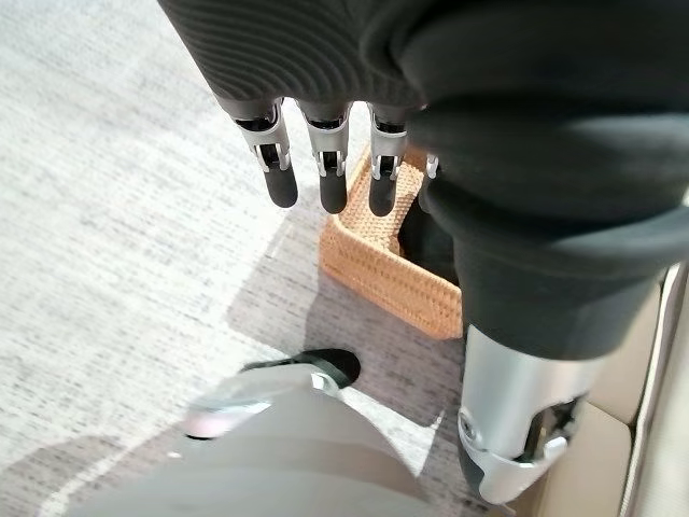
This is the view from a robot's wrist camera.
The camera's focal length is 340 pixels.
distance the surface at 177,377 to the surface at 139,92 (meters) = 0.500
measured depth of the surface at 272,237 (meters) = 0.576
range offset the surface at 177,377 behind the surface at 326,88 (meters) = 0.414
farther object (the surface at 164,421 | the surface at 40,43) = surface at 40,43
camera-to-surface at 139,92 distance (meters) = 0.586
